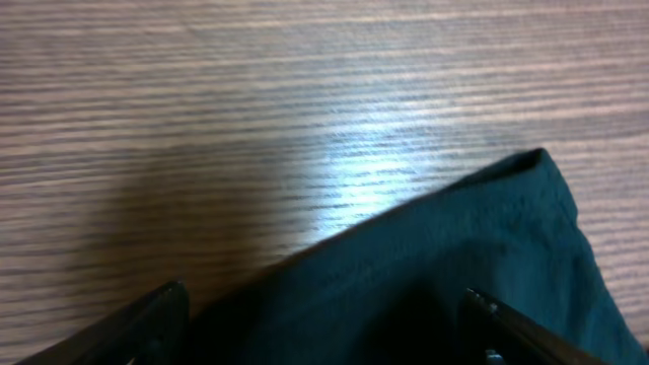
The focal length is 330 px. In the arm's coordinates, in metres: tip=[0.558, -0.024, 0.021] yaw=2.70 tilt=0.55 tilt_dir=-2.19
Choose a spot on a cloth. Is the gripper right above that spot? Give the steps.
Cloth: at (355, 305)
Where the gripper would land: (315, 282)
Error right in the image ≈ 0.015 m
Error up in the image ≈ -0.008 m
Image right, in the arm's axes = (cos(yaw), sin(yaw)) = (cos(2.70), sin(2.70)) = (-0.904, 0.427)
Image up, in the arm's axes = (-sin(yaw), cos(yaw)) = (-0.427, -0.904)
Move = error right × image right + error up × image up = 0.015 × (-0.904, 0.427) + (-0.008) × (-0.427, -0.904) = (-0.010, 0.014) m
Goal = tip + move = (0.558, -0.024) + (-0.010, 0.014) = (0.548, -0.010) m
Distance to move = √((-0.010)² + 0.014²) = 0.017 m
Lined up (within 0.02 m)? 0.017 < 0.02, so yes
